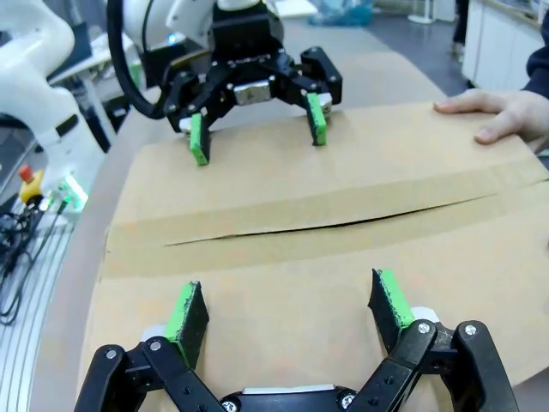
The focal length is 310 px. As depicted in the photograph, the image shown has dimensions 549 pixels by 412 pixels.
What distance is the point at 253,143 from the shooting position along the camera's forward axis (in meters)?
0.247

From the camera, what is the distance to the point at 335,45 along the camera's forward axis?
287.3cm

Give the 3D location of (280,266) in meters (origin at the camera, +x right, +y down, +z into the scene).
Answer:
(0.002, 0.026, 0.156)

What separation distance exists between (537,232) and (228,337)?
0.184 m

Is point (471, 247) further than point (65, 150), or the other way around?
point (65, 150)

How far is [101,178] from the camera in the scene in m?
0.428

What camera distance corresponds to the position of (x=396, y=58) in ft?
1.968

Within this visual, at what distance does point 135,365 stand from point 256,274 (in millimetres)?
76

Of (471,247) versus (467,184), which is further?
(467,184)

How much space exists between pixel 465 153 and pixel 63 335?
41.6 cm

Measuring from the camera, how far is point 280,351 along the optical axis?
0.410 ft

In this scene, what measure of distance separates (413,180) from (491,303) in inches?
4.02

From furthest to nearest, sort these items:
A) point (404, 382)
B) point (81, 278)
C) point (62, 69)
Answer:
point (62, 69)
point (81, 278)
point (404, 382)

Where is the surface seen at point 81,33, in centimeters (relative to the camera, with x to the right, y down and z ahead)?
(-101.3, -94.0, 122.8)

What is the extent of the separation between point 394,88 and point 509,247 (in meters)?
0.443

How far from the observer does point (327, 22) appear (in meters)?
3.243

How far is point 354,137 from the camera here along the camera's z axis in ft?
0.779

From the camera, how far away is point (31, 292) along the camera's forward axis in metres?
0.466

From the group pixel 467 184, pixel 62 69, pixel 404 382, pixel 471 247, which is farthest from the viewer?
pixel 62 69

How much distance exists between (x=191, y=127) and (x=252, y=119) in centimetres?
25.5

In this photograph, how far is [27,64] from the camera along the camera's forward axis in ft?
1.159

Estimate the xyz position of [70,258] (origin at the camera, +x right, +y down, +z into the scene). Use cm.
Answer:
(-25.4, 5.6, 33.0)

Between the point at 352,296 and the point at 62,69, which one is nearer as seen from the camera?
the point at 352,296
